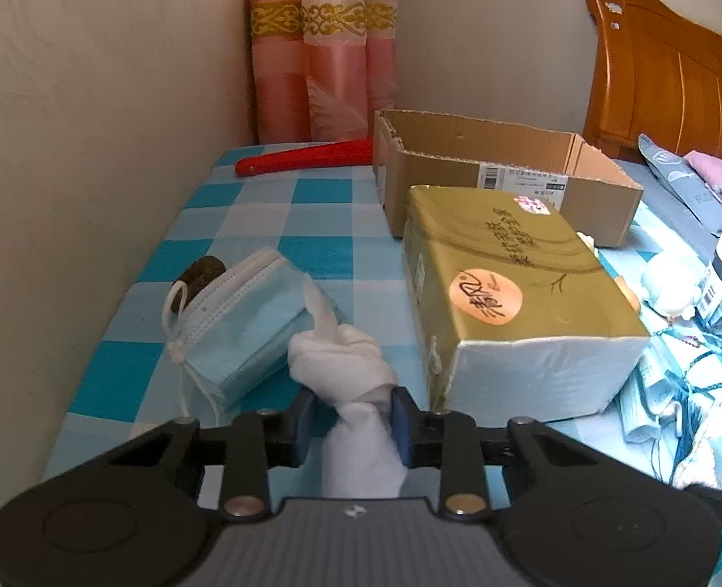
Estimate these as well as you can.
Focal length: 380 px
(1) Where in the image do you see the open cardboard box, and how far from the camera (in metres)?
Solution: (501, 178), 0.249 m
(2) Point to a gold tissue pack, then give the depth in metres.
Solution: (505, 289), 0.145 m
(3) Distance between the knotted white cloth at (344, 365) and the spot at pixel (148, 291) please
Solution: ~0.172 m
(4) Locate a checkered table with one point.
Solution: (257, 218)
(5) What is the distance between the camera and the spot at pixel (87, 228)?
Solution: The camera is 0.189 m from the spot at pixel (87, 228).
